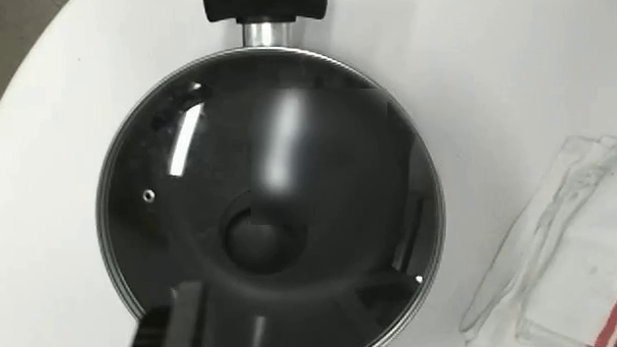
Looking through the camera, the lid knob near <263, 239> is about 460 mm away.
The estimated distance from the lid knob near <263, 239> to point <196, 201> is 171 mm.
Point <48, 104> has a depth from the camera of 649 mm.
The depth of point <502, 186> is 617 mm.
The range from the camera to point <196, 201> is 617 mm.
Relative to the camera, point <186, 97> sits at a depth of 566 mm.
